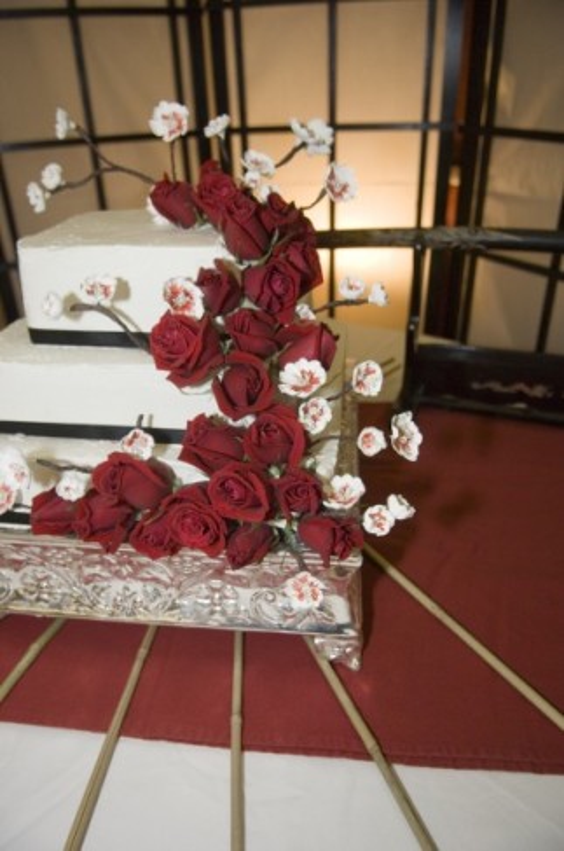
lens-to-cake top tier distance: 65cm
the red floral arrangement @ column 241, row 378 distance from the cake top tier @ column 119, row 233: 17cm
sensor-to-dark red rose @ column 133, row 481 distance: 58cm
